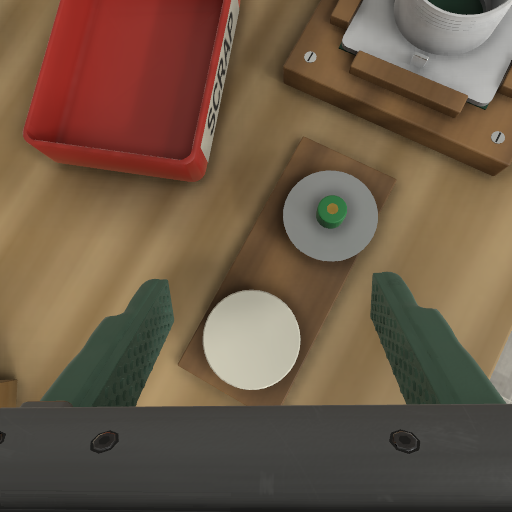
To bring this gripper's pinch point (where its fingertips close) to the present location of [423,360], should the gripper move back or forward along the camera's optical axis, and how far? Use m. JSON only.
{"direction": "back", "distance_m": 0.059}

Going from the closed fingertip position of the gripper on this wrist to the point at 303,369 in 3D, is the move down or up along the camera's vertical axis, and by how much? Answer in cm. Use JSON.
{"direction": "down", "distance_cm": 4.5}

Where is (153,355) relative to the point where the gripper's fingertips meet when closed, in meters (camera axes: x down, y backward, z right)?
(0.018, 0.024, -0.041)

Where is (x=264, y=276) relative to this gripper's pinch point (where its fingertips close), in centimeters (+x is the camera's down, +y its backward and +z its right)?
(-0.5, -6.0, -0.1)

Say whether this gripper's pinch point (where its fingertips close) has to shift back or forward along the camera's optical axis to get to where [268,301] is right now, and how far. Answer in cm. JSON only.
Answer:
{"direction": "forward", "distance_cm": 4.2}

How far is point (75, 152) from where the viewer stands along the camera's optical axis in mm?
221

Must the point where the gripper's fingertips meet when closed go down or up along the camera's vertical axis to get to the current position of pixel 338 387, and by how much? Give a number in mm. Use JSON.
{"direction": "down", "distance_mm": 54}

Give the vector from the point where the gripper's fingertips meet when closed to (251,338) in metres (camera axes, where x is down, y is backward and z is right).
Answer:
(0.025, -0.040, -0.008)

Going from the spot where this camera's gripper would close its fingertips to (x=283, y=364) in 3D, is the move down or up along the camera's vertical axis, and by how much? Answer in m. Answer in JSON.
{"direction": "down", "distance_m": 0.037}

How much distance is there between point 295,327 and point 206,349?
4.7 centimetres

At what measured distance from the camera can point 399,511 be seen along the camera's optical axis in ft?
0.185

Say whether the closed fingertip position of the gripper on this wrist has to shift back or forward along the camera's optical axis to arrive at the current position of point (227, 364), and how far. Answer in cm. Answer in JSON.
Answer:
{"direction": "forward", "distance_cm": 3.9}

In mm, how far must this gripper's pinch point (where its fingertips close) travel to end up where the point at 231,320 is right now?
49

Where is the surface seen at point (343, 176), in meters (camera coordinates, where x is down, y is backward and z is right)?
(-0.043, -0.216, 0.047)

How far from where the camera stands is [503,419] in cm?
6.8

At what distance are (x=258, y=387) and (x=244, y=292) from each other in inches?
1.88

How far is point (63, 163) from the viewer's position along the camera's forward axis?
0.803ft

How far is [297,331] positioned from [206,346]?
0.047 m

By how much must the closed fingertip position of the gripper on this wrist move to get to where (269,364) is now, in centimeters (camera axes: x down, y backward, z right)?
(3.7, -3.7, 0.1)

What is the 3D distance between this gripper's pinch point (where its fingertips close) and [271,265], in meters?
0.062
